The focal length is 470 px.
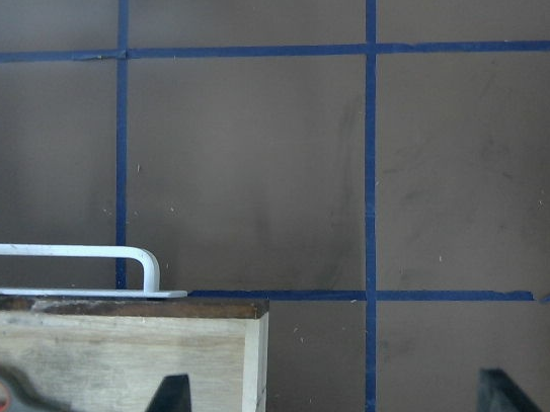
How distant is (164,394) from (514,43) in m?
0.452

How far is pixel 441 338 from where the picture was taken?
44.3 cm

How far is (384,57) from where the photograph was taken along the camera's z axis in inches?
17.68

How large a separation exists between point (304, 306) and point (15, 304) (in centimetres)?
24.6

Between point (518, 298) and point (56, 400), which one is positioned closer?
point (56, 400)

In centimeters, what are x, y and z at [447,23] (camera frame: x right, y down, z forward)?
(16.5, -17.4, 44.5)

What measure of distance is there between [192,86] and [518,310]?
0.380 m

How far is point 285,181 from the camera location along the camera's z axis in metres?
0.456

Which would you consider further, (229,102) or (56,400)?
(229,102)

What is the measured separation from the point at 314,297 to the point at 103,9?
35.0 centimetres

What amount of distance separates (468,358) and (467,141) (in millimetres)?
208

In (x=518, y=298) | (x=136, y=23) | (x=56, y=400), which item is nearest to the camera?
(x=56, y=400)

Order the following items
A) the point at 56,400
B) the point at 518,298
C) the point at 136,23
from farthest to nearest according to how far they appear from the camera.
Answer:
the point at 136,23 → the point at 518,298 → the point at 56,400

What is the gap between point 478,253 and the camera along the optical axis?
1.446ft

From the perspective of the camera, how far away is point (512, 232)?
438 mm

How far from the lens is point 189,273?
0.463 meters

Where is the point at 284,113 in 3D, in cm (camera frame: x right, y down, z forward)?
(0.9, -8.9, 45.7)

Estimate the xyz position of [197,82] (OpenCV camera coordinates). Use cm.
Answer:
(-7.6, -12.1, 46.4)

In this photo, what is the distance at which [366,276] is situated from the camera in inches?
17.69

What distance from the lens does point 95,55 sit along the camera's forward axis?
472mm

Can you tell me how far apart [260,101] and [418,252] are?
0.691 ft

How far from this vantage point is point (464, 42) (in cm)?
44.3

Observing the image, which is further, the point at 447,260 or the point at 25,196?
the point at 25,196
